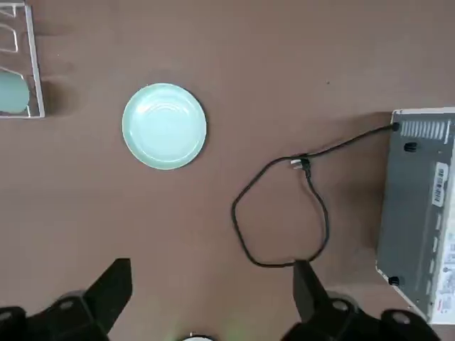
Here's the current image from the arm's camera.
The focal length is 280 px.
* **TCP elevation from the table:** 0.474 m
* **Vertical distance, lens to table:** 0.616 m
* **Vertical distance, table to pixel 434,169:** 0.163 m
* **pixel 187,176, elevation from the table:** 0.000 m
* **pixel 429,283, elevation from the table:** 0.190 m
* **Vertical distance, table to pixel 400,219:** 0.087 m
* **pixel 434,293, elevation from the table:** 0.207 m
